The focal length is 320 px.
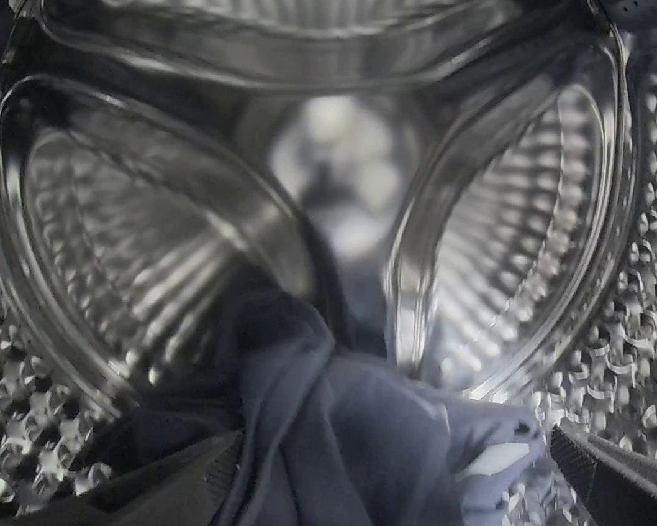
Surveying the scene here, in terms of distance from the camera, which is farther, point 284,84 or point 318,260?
point 318,260

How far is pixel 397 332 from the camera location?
0.688ft

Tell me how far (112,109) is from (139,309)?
0.423 feet

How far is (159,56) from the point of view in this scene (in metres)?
0.156

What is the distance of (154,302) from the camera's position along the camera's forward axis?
0.214 metres

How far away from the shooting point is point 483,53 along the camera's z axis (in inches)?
6.34

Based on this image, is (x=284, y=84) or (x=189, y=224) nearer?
(x=284, y=84)

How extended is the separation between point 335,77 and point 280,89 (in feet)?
0.095

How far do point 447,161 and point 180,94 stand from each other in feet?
0.512

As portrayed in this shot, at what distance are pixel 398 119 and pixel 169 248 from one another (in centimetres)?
15.8

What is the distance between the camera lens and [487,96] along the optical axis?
167 millimetres

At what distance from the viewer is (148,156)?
0.173m

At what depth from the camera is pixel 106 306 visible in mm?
210

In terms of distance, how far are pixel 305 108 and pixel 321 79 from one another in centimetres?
1.8

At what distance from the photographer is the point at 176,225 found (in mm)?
193

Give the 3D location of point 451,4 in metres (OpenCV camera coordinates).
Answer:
(0.067, -0.161, 0.155)

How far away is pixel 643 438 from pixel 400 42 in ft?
0.975

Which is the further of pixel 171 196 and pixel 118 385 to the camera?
pixel 118 385

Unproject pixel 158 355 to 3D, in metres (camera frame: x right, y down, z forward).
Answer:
(-0.127, 0.066, 0.226)

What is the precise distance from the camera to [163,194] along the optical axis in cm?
18.5

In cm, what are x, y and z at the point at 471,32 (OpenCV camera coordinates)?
(8.0, -14.3, 15.8)
